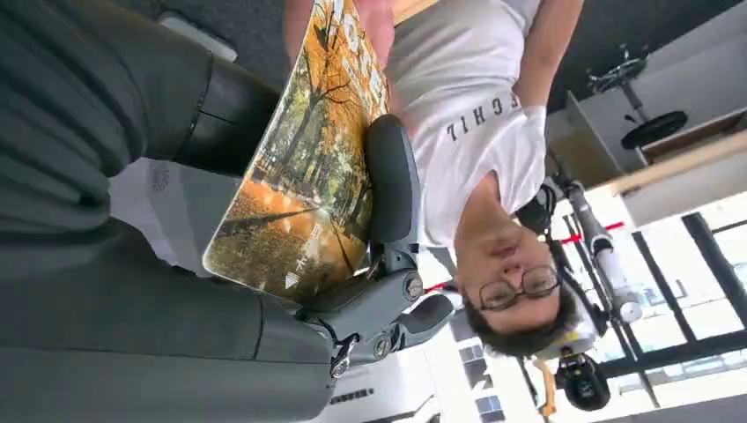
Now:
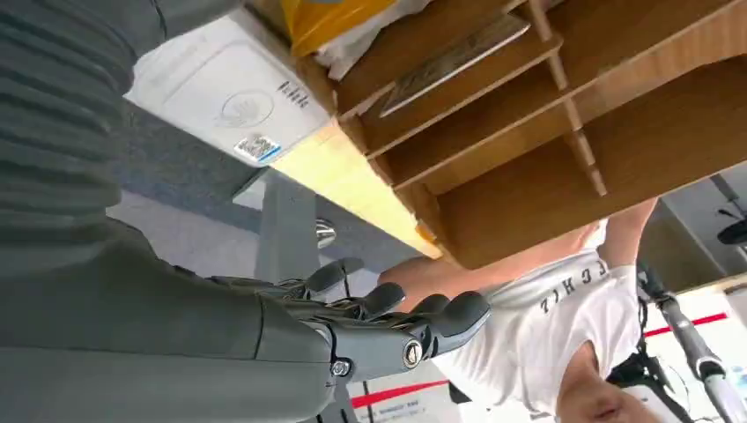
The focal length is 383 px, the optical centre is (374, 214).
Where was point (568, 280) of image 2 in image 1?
[479, 109]
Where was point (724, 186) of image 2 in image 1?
[632, 95]
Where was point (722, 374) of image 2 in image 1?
[611, 249]
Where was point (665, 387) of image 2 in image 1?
[565, 267]
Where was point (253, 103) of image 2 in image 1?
out of view
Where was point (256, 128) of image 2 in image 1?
out of view
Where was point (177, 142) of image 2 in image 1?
out of view
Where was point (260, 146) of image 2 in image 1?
out of view
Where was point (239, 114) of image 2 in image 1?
out of view
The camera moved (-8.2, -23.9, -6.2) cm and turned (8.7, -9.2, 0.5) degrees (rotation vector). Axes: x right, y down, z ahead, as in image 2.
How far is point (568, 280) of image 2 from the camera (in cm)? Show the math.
Match in image 1: (479, 109)
Lens distortion: small
Corrected for the turn = (479, 109) rotated by (-8.7, 9.2, -0.5) degrees = (544, 164)
Shift in y = 164 − 280 = -116 px
Pixels from centre = 164 − 214 = -50 px
Depth = (focal length × move down − pixels from centre × move ahead) ÷ shift = (383 × (-23.9) − (-50) × (-6.2)) ÷ (-116) = (-9153.7 − 310) ÷ (-116) = -9463.7 ÷ (-116) = 81.6 cm
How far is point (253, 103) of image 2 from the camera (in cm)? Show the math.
Match in image 1: out of view, so can't triangulate
Estimated depth ≈ 23.5 cm
